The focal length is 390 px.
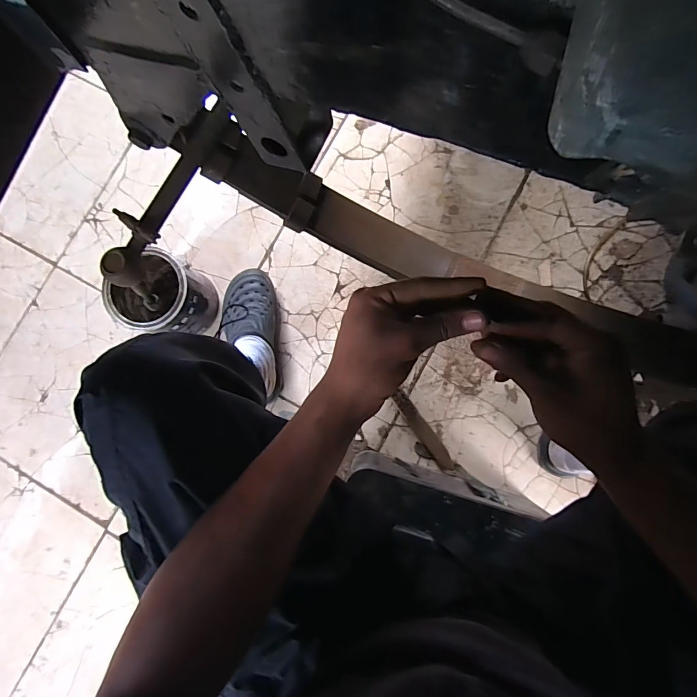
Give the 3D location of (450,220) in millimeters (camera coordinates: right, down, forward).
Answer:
(213, -269, 828)

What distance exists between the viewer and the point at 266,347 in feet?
2.438

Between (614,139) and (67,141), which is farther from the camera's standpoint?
(67,141)

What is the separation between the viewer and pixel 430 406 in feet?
2.587

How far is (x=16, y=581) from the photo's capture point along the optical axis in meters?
0.802

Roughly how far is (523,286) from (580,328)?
29.9 cm

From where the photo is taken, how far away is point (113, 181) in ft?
2.911

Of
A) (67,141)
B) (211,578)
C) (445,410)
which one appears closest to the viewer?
(211,578)

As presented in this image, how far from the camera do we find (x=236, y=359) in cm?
48.4

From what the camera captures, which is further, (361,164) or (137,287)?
(361,164)

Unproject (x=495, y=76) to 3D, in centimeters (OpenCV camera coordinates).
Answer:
(7.4, -13.8, 19.9)

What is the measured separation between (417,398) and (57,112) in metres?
1.024

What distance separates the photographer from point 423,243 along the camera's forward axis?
1.810 ft

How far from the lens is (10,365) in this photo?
0.820 meters

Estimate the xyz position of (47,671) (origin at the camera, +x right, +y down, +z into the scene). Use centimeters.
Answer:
(-56.9, 61.1, 74.5)

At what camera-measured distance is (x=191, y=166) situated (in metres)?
0.450

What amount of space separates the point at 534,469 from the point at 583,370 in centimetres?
56.6

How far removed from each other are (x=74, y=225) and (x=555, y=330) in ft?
3.276

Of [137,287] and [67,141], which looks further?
[67,141]

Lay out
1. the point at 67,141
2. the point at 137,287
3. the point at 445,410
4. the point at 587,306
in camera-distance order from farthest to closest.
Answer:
the point at 67,141, the point at 445,410, the point at 587,306, the point at 137,287

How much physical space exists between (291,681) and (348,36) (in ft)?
1.602

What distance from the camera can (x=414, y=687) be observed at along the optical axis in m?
0.304

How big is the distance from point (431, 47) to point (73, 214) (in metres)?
0.969
